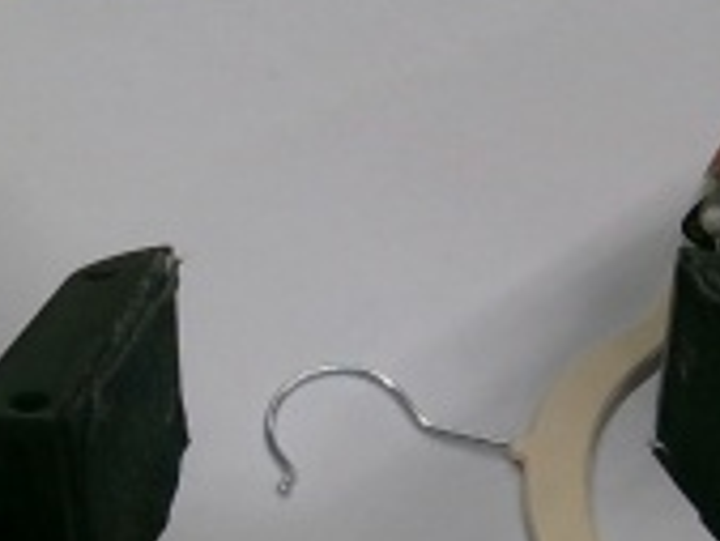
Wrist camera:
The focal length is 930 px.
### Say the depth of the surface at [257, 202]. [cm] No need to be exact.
approx. 36 centimetres

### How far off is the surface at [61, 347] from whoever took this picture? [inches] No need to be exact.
approx. 3 inches

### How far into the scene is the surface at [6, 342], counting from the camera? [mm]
approx. 304 millimetres

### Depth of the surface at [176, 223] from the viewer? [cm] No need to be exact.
approx. 35 centimetres

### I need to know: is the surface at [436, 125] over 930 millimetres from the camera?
no

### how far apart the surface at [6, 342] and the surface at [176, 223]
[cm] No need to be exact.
approx. 8 centimetres

